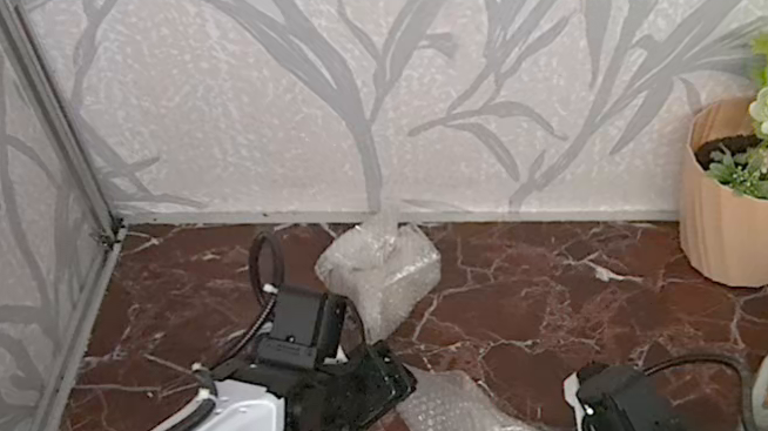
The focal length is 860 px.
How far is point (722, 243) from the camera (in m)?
1.08
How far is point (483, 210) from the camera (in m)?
1.27
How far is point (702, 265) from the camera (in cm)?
114.4
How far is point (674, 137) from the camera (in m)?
1.17
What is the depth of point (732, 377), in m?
1.06
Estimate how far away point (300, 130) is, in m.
1.16
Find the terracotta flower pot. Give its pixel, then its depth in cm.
(718, 219), 105.2 cm
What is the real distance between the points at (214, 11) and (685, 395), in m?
0.72
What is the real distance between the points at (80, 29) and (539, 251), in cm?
63.8
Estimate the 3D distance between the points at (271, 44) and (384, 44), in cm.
13.7
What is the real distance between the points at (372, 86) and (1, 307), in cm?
52.1
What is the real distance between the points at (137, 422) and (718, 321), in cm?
73.2
